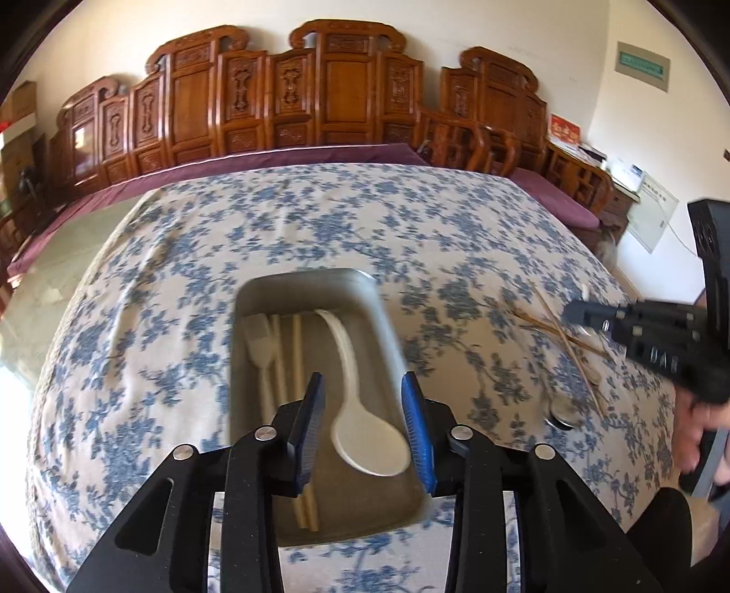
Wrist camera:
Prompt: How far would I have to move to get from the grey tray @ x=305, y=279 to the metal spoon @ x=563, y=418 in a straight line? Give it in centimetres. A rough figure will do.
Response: 29

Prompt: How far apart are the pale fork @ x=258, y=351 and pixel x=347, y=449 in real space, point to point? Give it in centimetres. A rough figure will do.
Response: 12

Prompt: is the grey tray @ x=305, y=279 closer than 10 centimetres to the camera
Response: no

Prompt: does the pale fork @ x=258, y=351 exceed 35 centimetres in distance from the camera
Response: no

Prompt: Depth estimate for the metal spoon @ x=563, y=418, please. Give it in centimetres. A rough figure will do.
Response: 21

